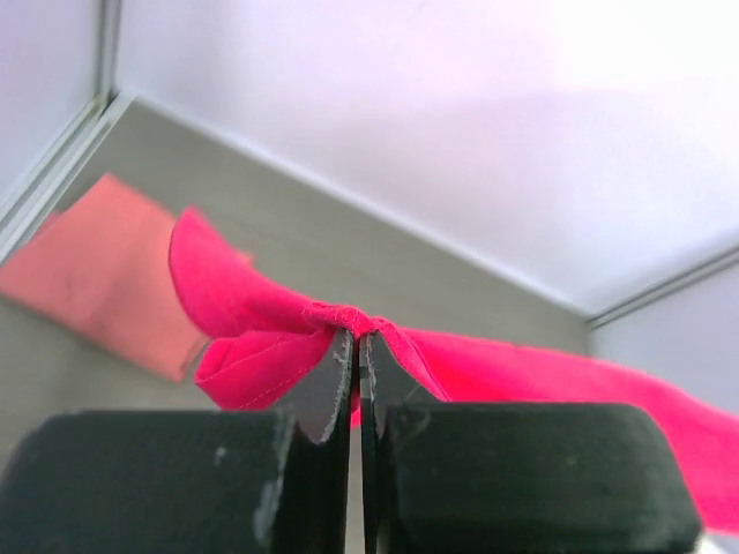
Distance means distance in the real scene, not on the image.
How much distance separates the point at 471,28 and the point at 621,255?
0.608 m

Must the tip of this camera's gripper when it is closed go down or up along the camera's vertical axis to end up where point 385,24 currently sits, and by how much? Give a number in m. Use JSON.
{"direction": "up", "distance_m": 0.383}

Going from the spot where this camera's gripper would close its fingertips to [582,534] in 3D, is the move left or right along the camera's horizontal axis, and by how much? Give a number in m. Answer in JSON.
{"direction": "right", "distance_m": 0.017}

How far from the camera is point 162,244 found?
630mm

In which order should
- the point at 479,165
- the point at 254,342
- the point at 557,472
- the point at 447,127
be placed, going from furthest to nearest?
1. the point at 479,165
2. the point at 447,127
3. the point at 254,342
4. the point at 557,472

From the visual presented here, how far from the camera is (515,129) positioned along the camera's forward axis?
29.79 inches

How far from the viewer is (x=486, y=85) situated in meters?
0.701

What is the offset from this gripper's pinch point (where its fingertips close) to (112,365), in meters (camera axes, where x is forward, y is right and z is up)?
(0.402, -0.313, -0.087)

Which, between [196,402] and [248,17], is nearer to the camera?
[196,402]

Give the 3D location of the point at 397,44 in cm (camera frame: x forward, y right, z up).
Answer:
(66.4, 4.0, 34.7)

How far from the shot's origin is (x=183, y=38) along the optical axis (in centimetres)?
68.8

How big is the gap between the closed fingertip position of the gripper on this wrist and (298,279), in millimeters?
613

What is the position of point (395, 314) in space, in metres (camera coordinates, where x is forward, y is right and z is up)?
(0.817, 0.044, -0.063)

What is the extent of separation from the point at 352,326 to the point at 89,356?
1.737 feet

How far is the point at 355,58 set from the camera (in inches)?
27.03

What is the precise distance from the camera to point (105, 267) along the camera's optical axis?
57.7cm

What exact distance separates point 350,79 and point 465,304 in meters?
0.479

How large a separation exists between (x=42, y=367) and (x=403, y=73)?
627 mm

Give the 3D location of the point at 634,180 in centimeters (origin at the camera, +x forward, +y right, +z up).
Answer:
(81.4, 47.8, 17.9)

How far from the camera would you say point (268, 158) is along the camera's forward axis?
33.41 inches

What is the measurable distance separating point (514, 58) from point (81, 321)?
682mm

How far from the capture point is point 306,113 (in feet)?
2.534

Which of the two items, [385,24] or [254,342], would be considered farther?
[385,24]

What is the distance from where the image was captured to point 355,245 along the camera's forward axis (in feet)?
2.793

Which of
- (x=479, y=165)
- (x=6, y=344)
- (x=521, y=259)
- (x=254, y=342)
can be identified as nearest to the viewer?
(x=254, y=342)

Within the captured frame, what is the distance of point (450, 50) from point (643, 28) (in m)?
0.260

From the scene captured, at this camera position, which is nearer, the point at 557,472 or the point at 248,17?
the point at 557,472
